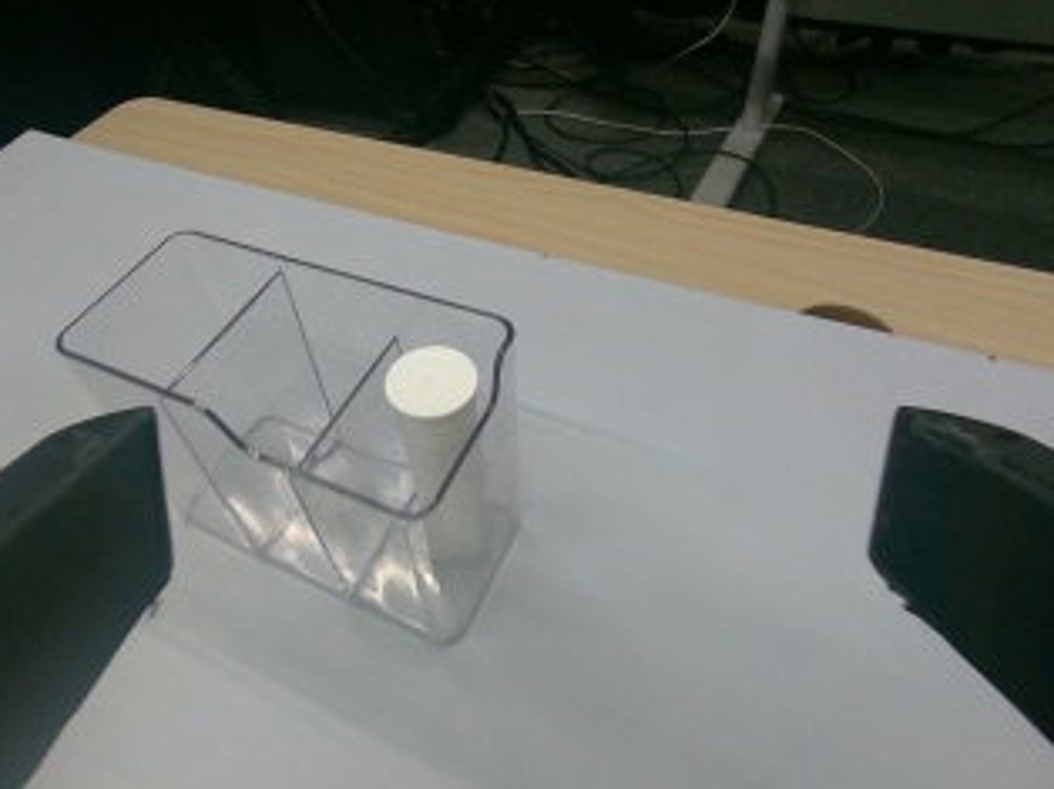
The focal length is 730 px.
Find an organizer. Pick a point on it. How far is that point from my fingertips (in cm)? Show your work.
Where the fingertips would meet: at (506, 427), depth ≈ 11.2 cm
Organizer: at (260, 340), depth ≈ 23.9 cm
Ahead = object depth - fingertip depth = 23.9 - 11.2 = 12.7 cm
Right of the fingertips ≈ -7.0 cm
Down from the fingertips ≈ -2.1 cm
Distance = √(ahead² + right² + down²) = √(12.7² + (-7.0)² + (-2.1)²) = 14.7 cm
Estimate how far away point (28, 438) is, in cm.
32.6
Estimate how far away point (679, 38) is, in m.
1.828
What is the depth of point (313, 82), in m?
1.508
